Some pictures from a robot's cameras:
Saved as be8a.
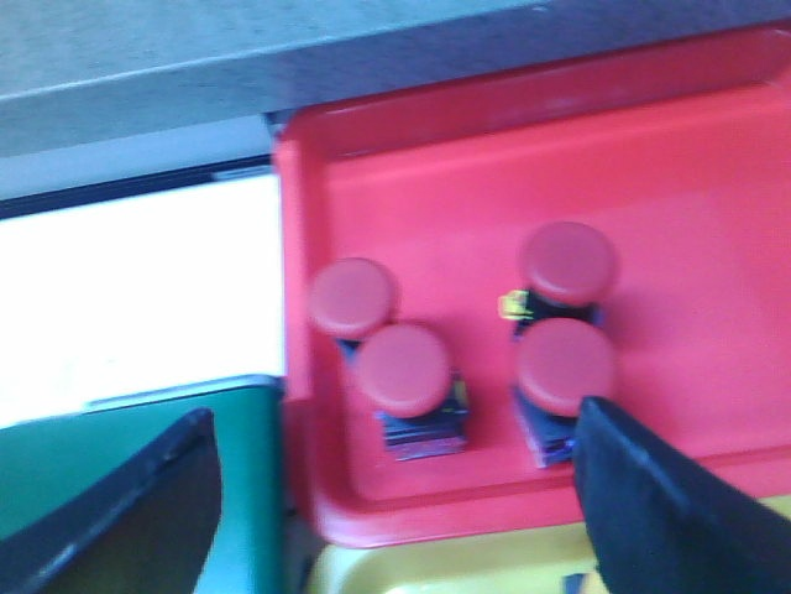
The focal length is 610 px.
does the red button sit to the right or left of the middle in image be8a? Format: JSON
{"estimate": "right"}
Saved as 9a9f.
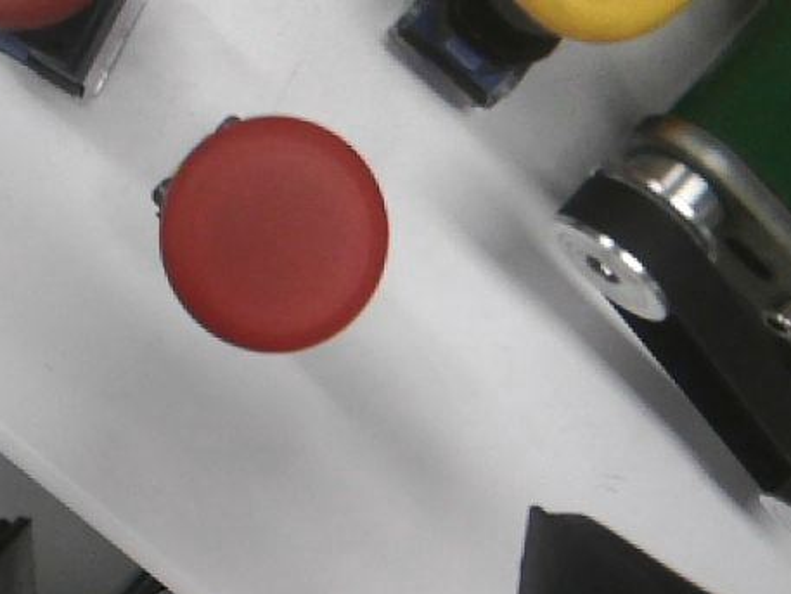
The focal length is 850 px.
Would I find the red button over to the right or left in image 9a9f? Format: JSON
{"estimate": "left"}
